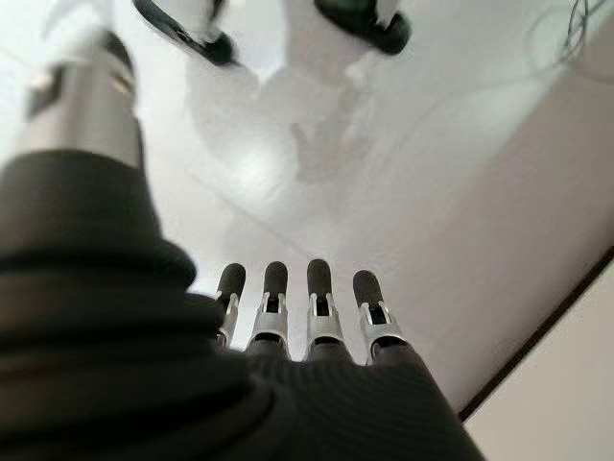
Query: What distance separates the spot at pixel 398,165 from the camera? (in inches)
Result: 15.0in
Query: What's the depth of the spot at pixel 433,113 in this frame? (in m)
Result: 0.363m
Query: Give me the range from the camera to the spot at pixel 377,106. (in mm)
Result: 361mm
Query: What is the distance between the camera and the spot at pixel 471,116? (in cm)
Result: 36.3cm
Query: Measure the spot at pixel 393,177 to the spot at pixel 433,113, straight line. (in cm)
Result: 9.1cm
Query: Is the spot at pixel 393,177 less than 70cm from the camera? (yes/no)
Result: yes
